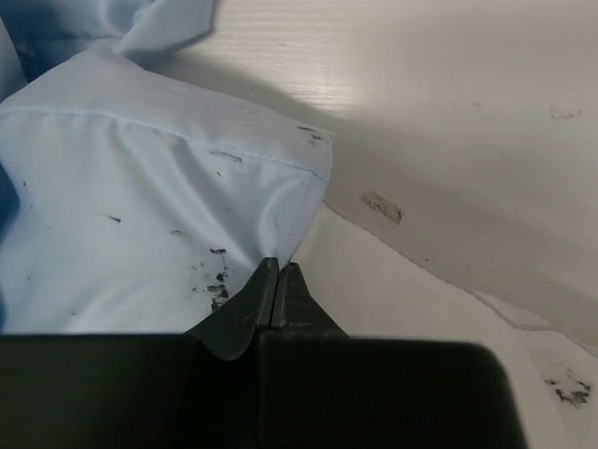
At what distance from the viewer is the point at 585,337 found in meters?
0.27

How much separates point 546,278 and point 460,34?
16.5 cm

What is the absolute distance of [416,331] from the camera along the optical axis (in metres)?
0.26

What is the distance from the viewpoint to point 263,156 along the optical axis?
0.17 metres

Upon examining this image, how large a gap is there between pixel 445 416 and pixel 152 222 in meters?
0.16

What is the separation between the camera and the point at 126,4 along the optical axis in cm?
24.7

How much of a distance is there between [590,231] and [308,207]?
19.7cm

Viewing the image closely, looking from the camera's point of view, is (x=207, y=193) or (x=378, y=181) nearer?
(x=207, y=193)

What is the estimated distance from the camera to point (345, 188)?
0.26 meters

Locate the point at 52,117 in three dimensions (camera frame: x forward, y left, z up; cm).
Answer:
(17.7, 11.3, 4.9)

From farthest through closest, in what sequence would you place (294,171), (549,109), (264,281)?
(549,109), (294,171), (264,281)

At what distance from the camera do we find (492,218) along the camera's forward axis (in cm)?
25.3

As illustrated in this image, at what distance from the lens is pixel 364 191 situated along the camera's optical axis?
0.859 feet

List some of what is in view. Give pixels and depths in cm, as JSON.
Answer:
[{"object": "pillowcase", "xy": [154, 203], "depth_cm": 17.3}, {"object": "pillow", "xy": [174, 202], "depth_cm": 17.1}]

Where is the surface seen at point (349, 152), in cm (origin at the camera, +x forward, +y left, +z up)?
(25.6, -3.3, 4.7)

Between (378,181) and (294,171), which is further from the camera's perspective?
(378,181)

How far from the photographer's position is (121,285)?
6.97 inches

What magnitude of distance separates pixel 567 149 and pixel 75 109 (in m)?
0.27
